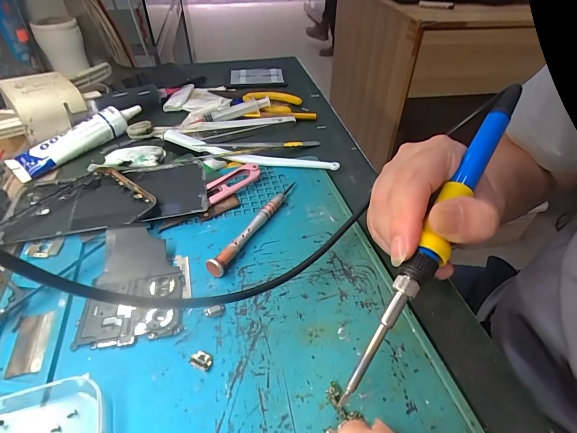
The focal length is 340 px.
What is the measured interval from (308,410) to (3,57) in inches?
20.75

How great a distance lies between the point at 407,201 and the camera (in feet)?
0.595

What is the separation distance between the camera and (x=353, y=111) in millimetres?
1052

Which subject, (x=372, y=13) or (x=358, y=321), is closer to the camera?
(x=358, y=321)

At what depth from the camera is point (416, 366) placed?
186 millimetres

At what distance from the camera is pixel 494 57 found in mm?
755

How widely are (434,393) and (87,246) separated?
24.6 cm

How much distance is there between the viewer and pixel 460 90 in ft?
2.603

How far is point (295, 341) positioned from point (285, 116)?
0.893ft

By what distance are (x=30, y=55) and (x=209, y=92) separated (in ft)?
0.778

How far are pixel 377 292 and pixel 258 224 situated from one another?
3.94 inches

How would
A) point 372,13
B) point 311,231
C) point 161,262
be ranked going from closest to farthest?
1. point 161,262
2. point 311,231
3. point 372,13

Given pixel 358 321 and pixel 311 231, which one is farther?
pixel 311 231

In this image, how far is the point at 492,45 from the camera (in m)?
0.739

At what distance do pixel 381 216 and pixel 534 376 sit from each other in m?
0.228

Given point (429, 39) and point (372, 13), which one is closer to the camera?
point (429, 39)

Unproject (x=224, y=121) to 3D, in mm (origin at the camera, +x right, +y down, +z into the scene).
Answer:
(-73, -108, 382)

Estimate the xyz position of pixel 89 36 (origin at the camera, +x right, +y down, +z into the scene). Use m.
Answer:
(-0.302, -0.273, 0.509)

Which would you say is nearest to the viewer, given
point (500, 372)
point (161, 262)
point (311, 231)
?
point (500, 372)

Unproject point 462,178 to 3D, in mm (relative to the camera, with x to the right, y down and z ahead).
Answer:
(100, -22, 193)

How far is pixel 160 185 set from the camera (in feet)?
0.935

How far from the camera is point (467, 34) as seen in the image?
711 millimetres

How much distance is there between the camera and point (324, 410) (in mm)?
170
